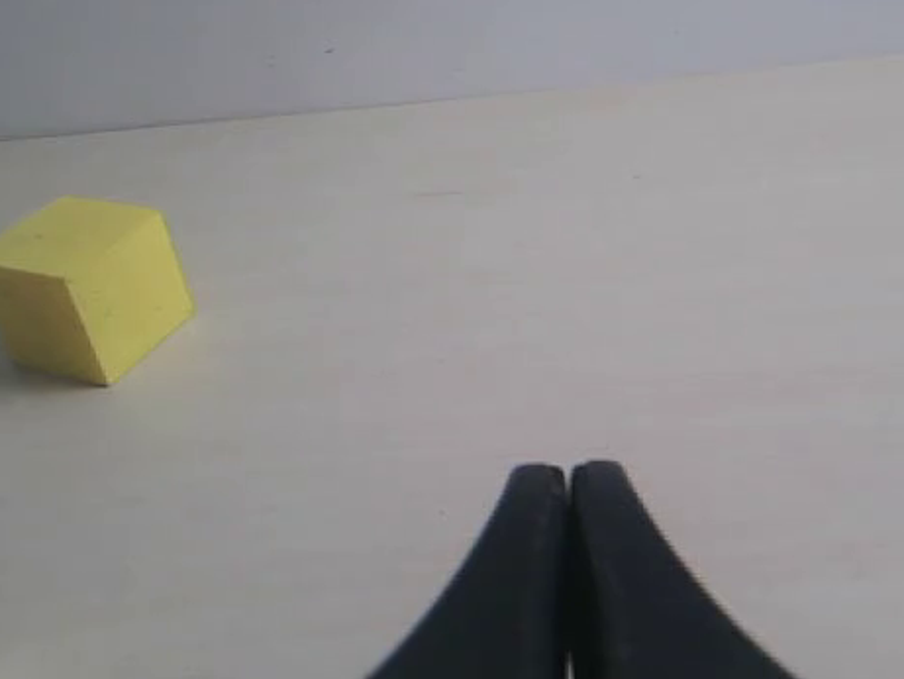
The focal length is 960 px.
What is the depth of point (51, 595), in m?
0.35
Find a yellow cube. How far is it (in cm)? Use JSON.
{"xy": [81, 285], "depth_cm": 41.7}
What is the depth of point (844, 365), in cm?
42.0
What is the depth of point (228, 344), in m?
0.47
